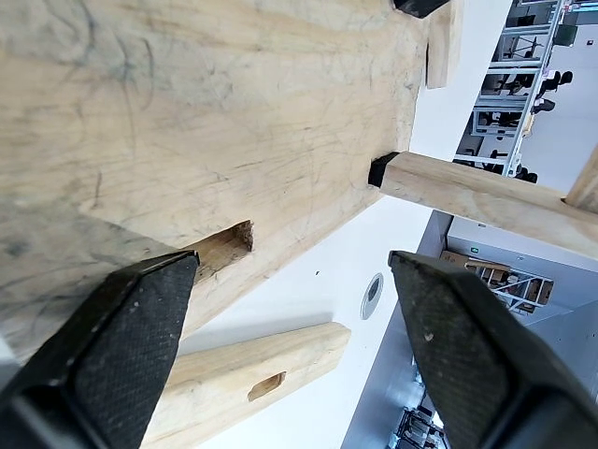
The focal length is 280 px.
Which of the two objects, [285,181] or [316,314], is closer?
[285,181]

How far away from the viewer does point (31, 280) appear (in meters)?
0.063

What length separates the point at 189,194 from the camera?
86 mm

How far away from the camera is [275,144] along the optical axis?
10.4 centimetres

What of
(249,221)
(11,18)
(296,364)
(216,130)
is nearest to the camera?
(11,18)

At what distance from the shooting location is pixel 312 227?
147 millimetres

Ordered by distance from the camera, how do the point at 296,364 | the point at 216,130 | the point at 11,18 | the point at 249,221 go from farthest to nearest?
1. the point at 296,364
2. the point at 249,221
3. the point at 216,130
4. the point at 11,18

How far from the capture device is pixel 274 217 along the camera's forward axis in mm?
118

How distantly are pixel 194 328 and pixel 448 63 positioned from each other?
255 mm

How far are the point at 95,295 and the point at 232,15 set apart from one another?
0.080m

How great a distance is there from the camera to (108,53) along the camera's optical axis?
2.37 inches

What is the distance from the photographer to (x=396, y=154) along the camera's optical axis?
191mm

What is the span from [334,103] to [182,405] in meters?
0.147

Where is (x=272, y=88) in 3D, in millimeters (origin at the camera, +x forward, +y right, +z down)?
(95, -8, -51)

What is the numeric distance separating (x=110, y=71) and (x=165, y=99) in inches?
0.49

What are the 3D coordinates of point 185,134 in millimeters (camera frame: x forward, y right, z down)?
(78, -30, -30)

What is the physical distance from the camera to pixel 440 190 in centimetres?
16.8

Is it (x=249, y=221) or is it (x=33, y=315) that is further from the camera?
(x=249, y=221)

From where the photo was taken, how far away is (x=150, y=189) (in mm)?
77

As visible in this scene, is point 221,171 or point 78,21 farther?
point 221,171

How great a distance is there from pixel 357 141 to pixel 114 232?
0.122 meters

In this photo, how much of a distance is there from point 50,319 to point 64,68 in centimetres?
5.6

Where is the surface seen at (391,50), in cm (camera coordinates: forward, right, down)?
(15.1, 5.1, -10.2)
